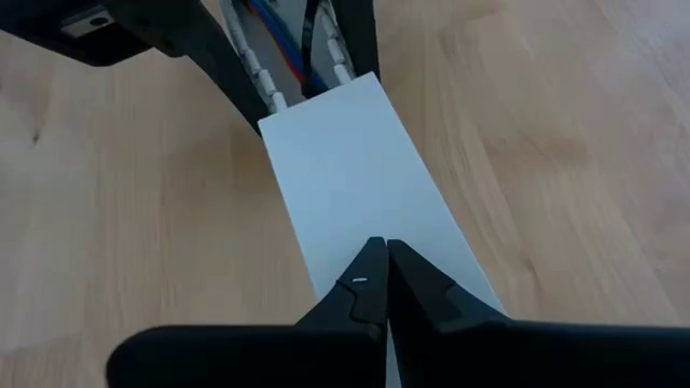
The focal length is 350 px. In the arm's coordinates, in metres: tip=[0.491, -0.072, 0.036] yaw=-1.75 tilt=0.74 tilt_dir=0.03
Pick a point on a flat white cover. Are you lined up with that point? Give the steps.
Flat white cover: pixel (361, 183)
Where the gripper would land if lowered vertically: (391, 271)
Gap right in the picture ~ -0.005 m
Gap up in the picture ~ 0.021 m
Picture right, in the arm's axes = (cos(yaw), sin(yaw)) = (cos(-1.75), sin(-1.75)) = (-0.178, -0.984)
Picture up, in the arm's axes = (-sin(yaw), cos(yaw)) = (0.984, -0.178)
Move = gap right * picture right + gap up * picture up = -0.005 * (-0.178, -0.984) + 0.021 * (0.984, -0.178) = (0.022, 0.001) m
Goal = tip + move = (0.491, -0.072) + (0.022, 0.001) = (0.513, -0.071) m
Length of the move = sqrt(0.022**2 + 0.001**2) = 0.022 m
Lined up (within 0.02 m)? 0.022 >= 0.02, so no
